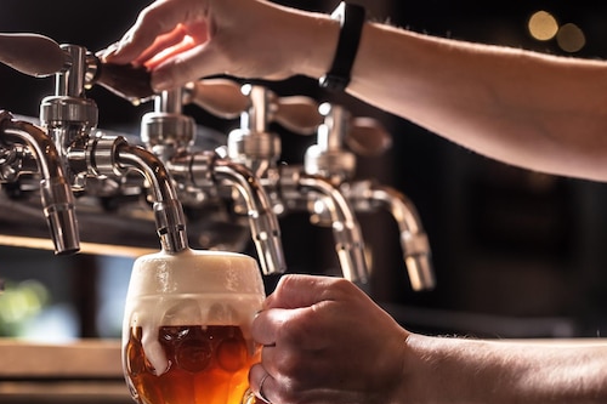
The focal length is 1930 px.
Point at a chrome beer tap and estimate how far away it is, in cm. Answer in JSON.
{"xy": [106, 149], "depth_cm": 133.6}
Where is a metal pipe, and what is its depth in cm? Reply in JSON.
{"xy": [49, 183], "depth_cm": 125.6}
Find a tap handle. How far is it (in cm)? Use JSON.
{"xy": [18, 51], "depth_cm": 134.1}
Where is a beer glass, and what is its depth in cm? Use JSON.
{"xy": [192, 337], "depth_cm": 128.7}
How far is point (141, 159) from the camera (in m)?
1.321
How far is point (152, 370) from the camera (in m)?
1.296
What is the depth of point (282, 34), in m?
1.685
